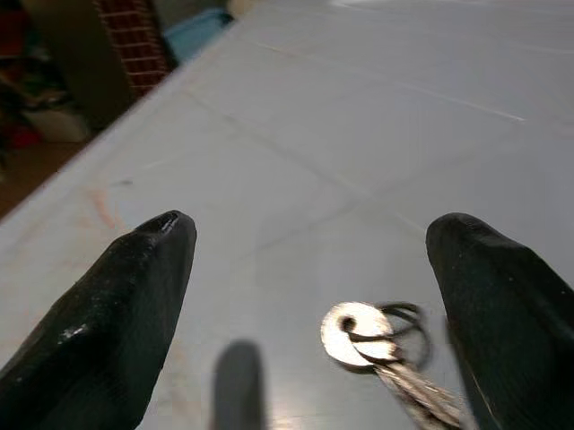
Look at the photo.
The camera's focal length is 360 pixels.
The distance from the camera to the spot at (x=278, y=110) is 10.6 inches.
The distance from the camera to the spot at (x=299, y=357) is 4.8 inches.
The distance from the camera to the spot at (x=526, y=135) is 7.9 inches.
